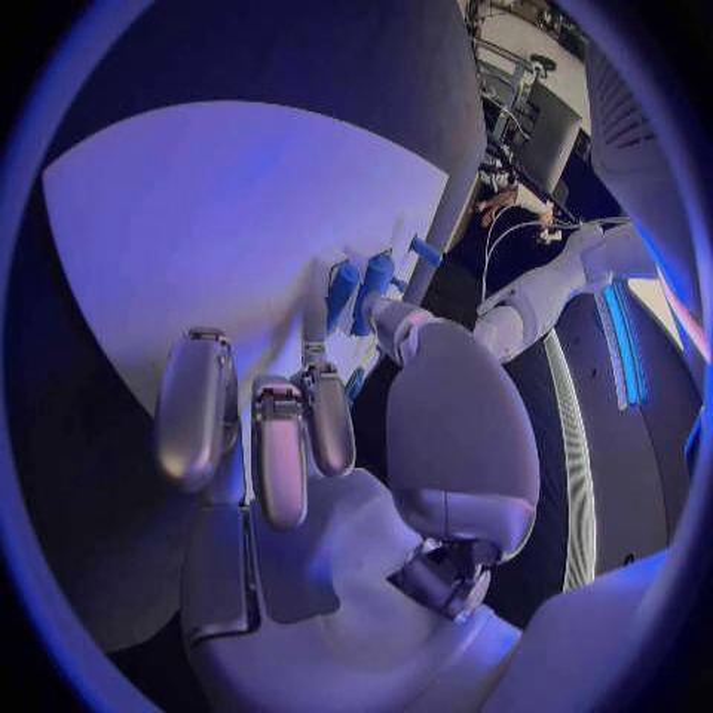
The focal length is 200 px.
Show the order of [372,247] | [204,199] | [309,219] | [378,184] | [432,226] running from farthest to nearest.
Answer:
[432,226] > [372,247] > [378,184] > [309,219] > [204,199]

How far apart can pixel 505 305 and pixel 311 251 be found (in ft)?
1.348

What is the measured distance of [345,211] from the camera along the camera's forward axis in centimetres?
12.0

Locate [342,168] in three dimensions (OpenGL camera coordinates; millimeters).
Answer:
(-5, 88, -98)

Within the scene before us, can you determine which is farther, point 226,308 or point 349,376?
point 349,376

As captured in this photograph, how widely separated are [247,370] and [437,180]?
0.990 ft

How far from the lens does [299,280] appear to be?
0.119m

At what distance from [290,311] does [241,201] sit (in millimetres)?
68

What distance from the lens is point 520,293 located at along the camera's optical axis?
1.047ft

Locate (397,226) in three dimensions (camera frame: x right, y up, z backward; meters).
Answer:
(0.050, 0.112, -0.197)

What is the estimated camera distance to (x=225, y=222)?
6.3 centimetres

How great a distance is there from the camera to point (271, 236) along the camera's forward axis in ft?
0.282

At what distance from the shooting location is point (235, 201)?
6.2cm

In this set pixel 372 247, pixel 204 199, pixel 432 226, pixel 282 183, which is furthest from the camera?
pixel 432 226

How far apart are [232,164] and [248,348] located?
0.079 m

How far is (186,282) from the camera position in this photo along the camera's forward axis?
0.199 ft

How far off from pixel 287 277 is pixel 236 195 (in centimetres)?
5.0

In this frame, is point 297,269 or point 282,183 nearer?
point 282,183

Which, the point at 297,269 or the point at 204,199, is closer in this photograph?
the point at 204,199

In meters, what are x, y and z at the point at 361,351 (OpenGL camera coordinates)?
(0.018, 0.006, -0.330)

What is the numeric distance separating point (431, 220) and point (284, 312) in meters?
0.297

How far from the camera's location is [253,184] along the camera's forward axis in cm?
6.4

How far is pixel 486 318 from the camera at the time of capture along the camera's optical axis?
345mm
